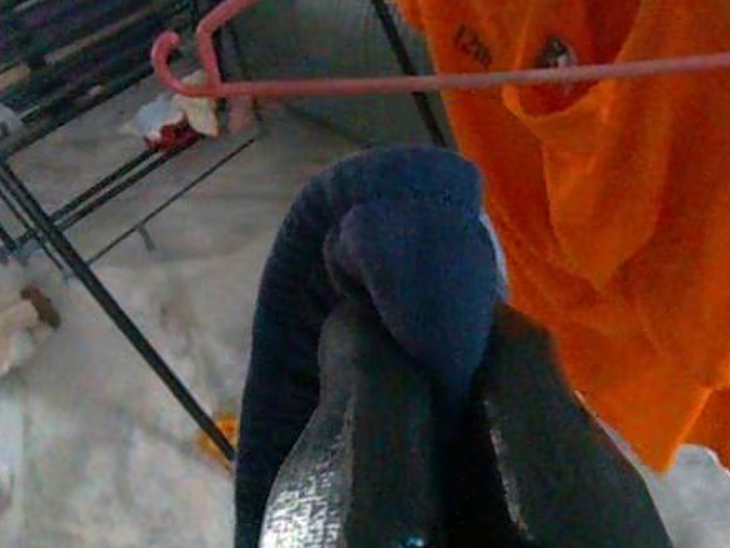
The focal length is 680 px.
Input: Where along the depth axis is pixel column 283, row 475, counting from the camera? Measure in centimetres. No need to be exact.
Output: Depth: 6 centimetres.
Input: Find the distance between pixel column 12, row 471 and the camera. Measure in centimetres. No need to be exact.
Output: Estimated at 98 centimetres.
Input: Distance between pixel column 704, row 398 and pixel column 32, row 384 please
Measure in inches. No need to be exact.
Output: It's about 39 inches.
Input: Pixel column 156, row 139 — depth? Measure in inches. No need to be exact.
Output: About 55 inches from the camera.
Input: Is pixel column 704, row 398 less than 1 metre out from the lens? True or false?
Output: true
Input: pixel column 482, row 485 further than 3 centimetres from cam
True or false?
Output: true
